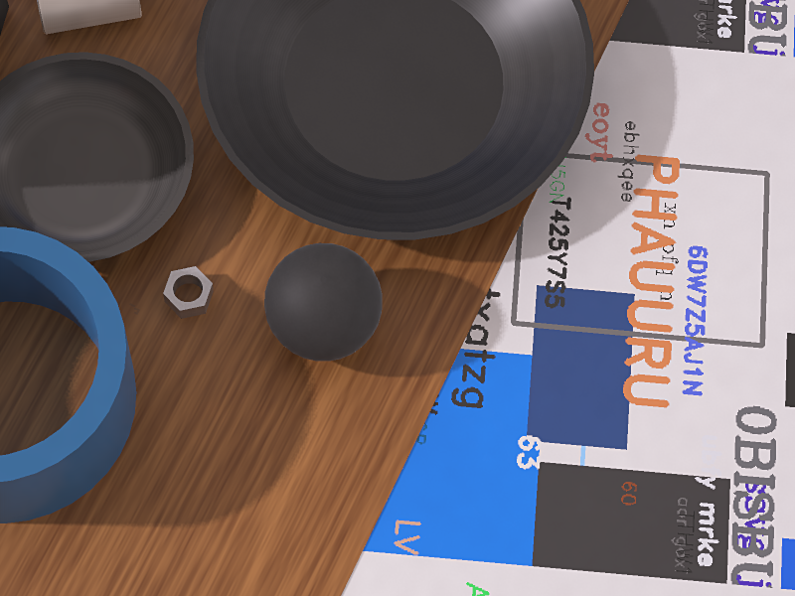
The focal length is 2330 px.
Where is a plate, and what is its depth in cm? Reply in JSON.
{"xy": [396, 105], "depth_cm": 89.5}
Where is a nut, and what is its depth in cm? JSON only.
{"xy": [186, 278], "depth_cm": 86.5}
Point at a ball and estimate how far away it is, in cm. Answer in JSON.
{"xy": [323, 302], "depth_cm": 82.3}
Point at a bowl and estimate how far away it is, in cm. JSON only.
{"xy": [90, 152], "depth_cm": 88.3}
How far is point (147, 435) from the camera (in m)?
0.85
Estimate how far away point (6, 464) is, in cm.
79.1
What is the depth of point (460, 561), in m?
0.83
